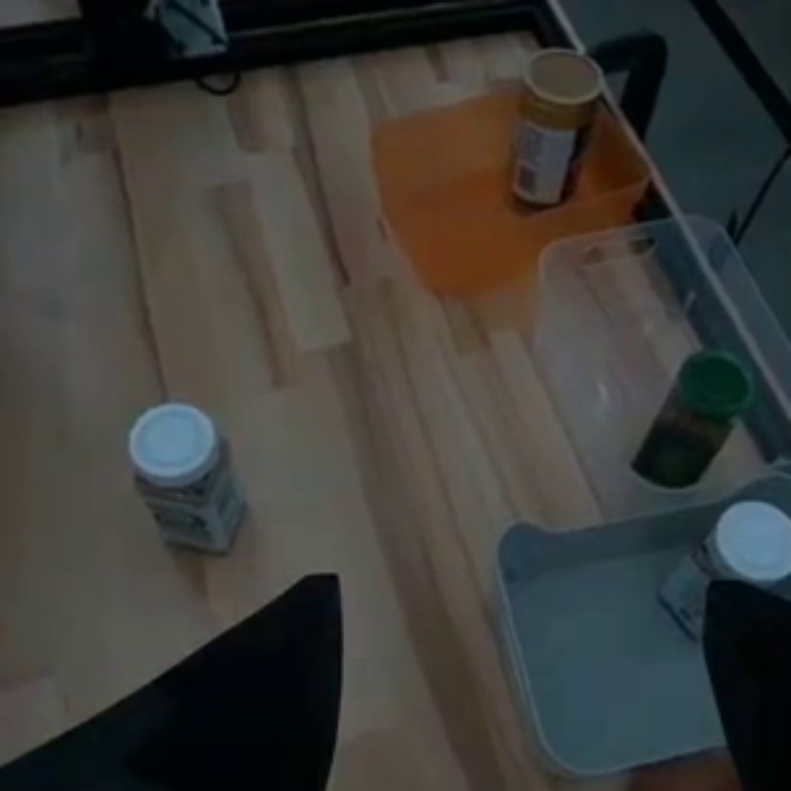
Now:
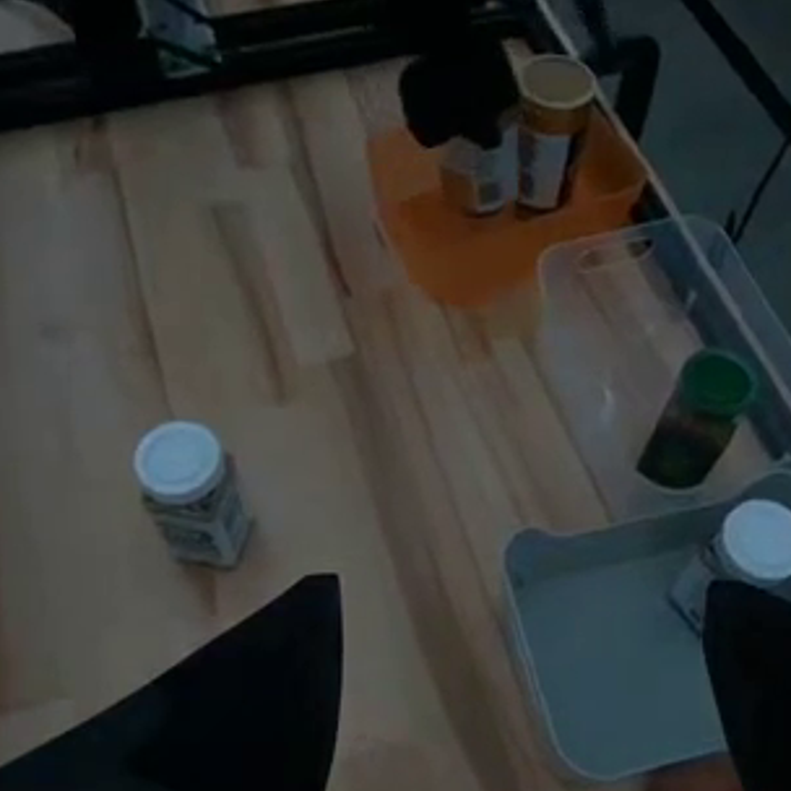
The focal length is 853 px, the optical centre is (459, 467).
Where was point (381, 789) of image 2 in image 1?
[366, 778]
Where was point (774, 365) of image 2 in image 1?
[771, 368]
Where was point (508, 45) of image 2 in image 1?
[515, 38]
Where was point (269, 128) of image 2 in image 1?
[273, 113]
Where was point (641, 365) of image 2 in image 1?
[639, 363]
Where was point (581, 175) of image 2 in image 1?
[585, 171]
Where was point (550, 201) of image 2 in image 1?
[552, 197]
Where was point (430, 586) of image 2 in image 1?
[421, 577]
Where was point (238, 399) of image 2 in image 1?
[234, 384]
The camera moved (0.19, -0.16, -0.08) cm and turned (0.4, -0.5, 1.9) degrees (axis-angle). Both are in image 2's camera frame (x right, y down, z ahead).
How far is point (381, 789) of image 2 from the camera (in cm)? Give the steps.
Match in image 1: (366, 778)
Lens distortion: small
With the camera's turn undone = (366, 778) rotated by (-0.4, 0.5, -1.9) degrees = (384, 787)
Disparity in x = 384 - 381 = 3 px, too small to triangulate
Estimated depth ≈ 47.7 cm
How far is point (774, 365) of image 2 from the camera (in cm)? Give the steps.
Match in image 1: (771, 368)
Lens distortion: small
With the camera's turn undone = (771, 368) rotated by (-0.4, 0.5, -1.9) degrees = (776, 363)
Disparity in x = 776 - 774 = 2 px, too small to triangulate
Estimated depth ≈ 56.5 cm
